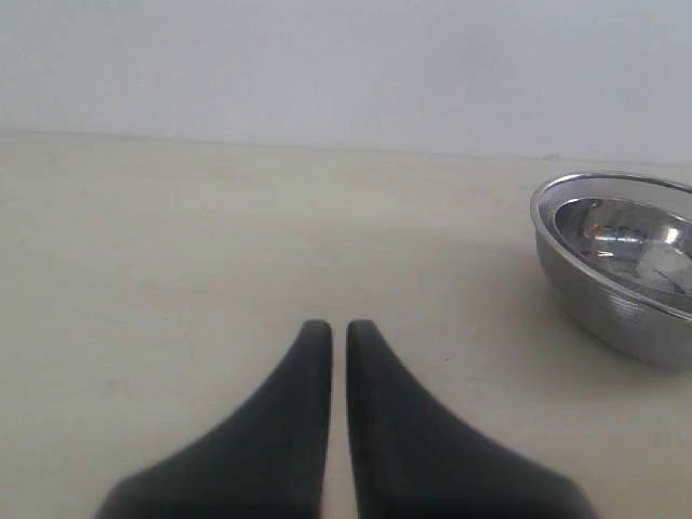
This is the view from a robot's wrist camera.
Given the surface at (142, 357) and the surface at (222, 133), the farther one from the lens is the surface at (222, 133).
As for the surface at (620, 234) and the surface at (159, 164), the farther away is the surface at (159, 164).
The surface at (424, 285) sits four hundred thirty-one millimetres from the camera.
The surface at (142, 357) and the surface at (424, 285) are two hundred seventeen millimetres apart.
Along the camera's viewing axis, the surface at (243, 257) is four hundred forty-five millimetres out.
